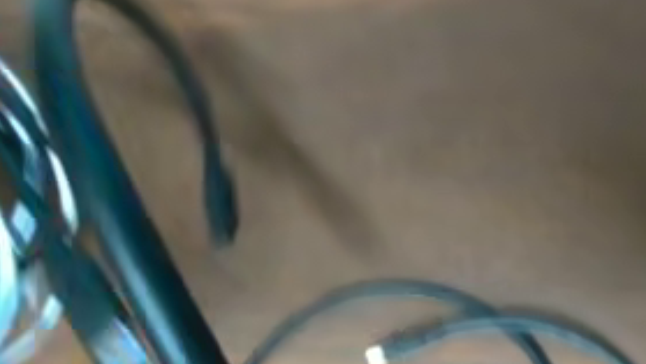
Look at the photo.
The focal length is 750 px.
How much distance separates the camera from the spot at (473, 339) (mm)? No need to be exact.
309 millimetres.

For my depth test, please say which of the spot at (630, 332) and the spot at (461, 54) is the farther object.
The spot at (461, 54).

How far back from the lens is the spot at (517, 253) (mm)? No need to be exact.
317 millimetres.

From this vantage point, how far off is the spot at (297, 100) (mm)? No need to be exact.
366 millimetres.

